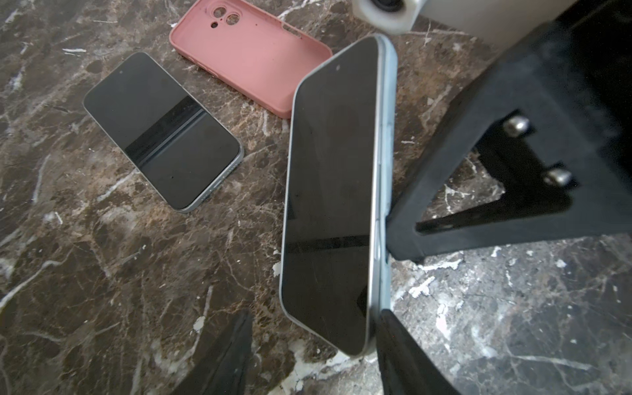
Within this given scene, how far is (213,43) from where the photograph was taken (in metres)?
0.212

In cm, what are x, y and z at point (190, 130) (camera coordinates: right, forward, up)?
(-10.2, 18.3, 5.2)

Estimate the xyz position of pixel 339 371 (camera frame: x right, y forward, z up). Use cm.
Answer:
(1.7, 14.0, -10.3)

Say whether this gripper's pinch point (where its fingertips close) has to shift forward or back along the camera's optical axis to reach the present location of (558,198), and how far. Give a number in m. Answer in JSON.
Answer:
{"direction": "back", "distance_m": 0.017}

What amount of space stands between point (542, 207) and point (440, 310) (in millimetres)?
93

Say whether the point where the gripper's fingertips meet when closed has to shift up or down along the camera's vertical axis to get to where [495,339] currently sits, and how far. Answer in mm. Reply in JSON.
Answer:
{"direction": "down", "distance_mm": 33}

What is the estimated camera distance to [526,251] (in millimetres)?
152

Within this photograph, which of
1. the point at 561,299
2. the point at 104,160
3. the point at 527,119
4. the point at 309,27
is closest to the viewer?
the point at 527,119

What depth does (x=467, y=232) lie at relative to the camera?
3.51 inches

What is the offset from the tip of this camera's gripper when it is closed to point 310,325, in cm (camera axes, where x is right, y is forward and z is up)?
(0.0, 2.4, -1.3)

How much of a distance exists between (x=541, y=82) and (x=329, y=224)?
9.1 centimetres

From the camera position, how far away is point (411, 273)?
153 millimetres

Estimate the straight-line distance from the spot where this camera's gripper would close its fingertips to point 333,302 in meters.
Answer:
0.018

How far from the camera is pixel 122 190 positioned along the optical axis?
0.595 ft

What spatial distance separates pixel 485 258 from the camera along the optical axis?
153mm

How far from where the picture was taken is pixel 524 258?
0.497 ft

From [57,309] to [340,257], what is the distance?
0.689 feet

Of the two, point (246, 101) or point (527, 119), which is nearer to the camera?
point (527, 119)

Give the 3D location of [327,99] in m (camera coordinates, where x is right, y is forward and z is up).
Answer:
(0.008, 0.125, 0.052)

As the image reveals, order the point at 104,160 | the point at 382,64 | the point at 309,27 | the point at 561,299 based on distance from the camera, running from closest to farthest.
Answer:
the point at 382,64
the point at 561,299
the point at 104,160
the point at 309,27

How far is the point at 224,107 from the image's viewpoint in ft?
0.645

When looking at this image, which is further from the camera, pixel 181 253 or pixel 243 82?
pixel 243 82

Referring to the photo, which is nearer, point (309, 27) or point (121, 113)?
point (121, 113)

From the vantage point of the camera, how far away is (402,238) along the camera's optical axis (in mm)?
99

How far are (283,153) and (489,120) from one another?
136 mm

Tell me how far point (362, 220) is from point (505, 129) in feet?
0.200

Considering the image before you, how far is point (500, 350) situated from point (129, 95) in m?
0.333
